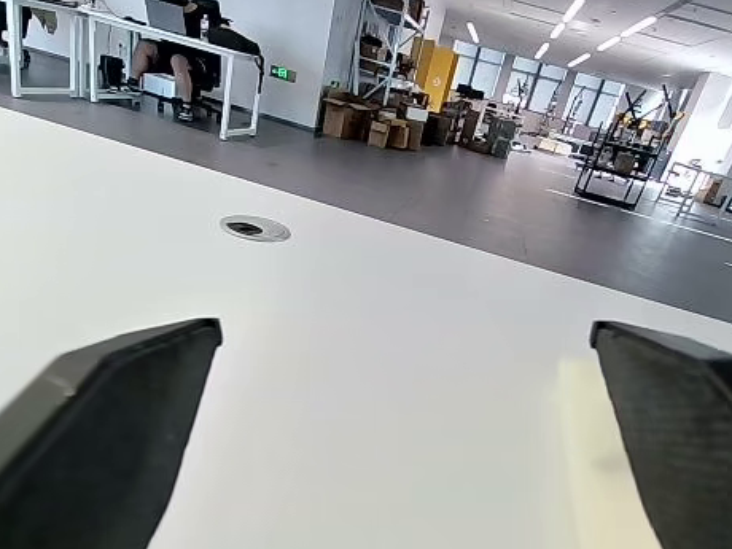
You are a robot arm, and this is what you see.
What is the distance between the camera and point (242, 288)? Use meters.
Answer: 0.328
What's the z-distance of point (467, 546) from the camera? Use meters.
Answer: 0.171
For point (151, 159) and point (83, 487), whose distance to the camera is larger?
Answer: point (151, 159)
How far would I have to move to get from point (467, 546) to point (85, 354) in a straight line? Use meters.
Answer: 0.153
For point (169, 166) and point (85, 354), which is farther from the camera?
Answer: point (169, 166)
